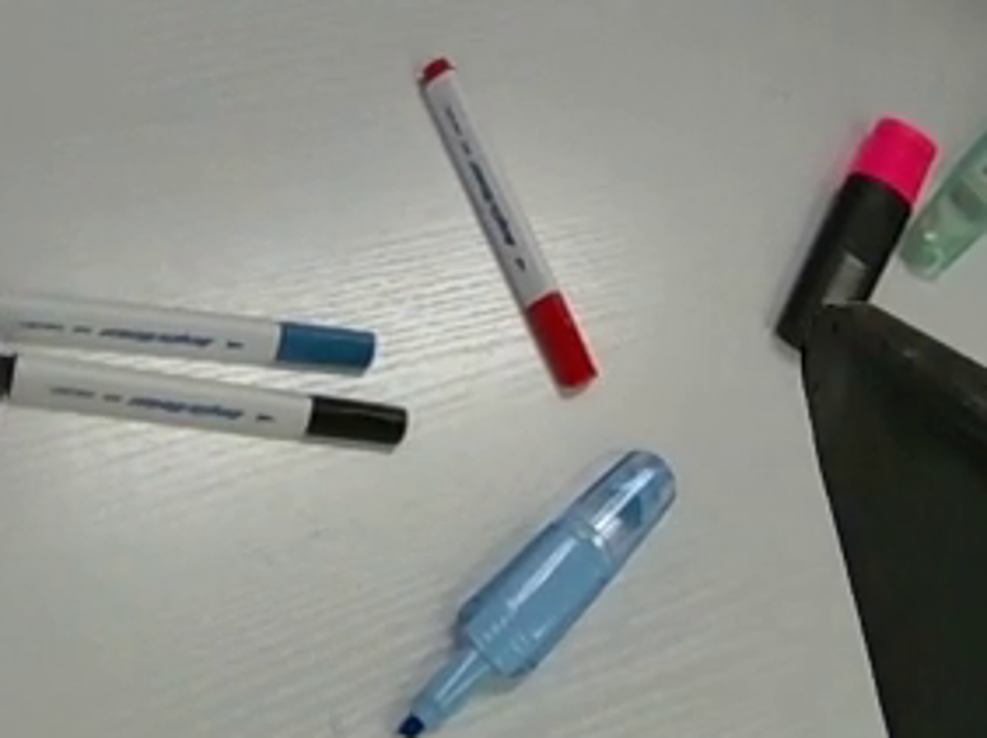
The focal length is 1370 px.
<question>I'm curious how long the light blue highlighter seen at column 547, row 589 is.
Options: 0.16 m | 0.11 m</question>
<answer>0.11 m</answer>
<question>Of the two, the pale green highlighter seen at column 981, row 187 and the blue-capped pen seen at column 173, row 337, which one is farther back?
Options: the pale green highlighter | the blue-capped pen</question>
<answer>the pale green highlighter</answer>
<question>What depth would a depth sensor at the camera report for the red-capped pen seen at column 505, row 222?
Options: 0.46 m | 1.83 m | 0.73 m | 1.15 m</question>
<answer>0.46 m</answer>
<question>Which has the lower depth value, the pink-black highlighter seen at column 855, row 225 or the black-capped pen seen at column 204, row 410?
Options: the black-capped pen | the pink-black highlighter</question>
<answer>the black-capped pen</answer>
